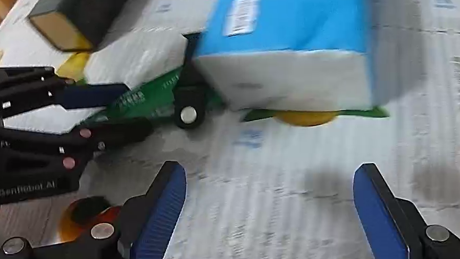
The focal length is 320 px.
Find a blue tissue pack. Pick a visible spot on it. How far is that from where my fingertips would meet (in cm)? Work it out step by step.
Where the fingertips would meet: at (272, 173), depth ~ 12.9 cm
Blue tissue pack: at (284, 39), depth ~ 15.3 cm
Ahead = object depth - fingertip depth = 15.3 - 12.9 = 2.4 cm
Right of the fingertips ~ 0.6 cm
Down from the fingertips ~ -5.8 cm
Distance = sqrt(ahead**2 + right**2 + down**2) = sqrt(2.4**2 + 0.6**2 + (-5.8)**2) = 6.3 cm
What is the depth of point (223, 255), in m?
0.154
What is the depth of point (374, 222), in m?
0.094
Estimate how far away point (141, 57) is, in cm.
26.2
